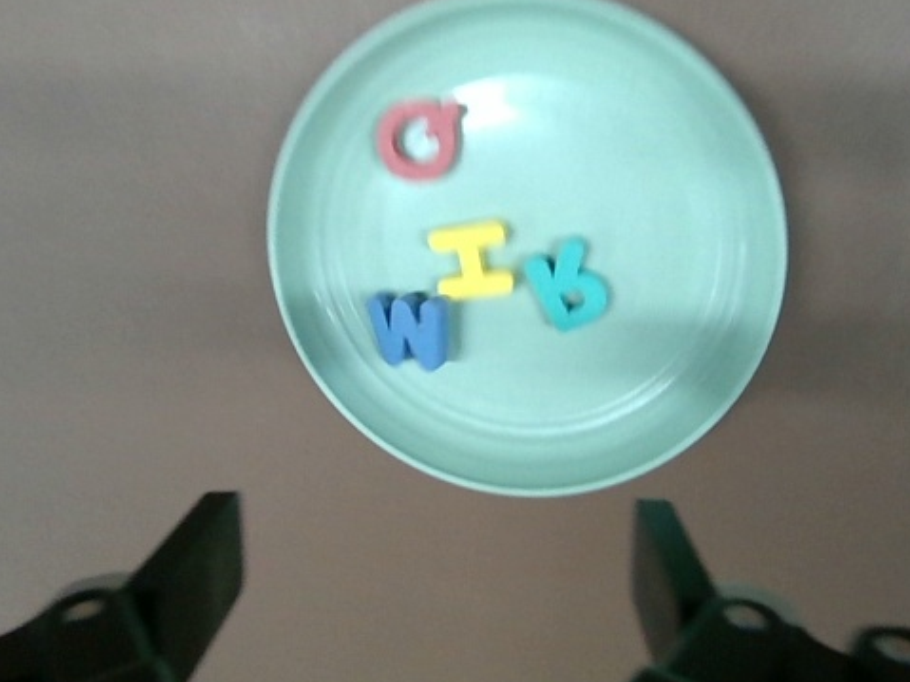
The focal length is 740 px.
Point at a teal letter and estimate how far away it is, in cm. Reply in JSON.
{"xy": [568, 287], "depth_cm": 29.2}
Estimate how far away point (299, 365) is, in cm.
33.8
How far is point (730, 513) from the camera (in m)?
0.320
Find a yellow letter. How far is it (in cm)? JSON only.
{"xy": [475, 261], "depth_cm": 29.8}
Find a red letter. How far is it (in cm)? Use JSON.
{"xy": [422, 141], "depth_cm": 29.7}
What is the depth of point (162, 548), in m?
0.126
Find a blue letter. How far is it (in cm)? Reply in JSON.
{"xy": [413, 329], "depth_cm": 31.0}
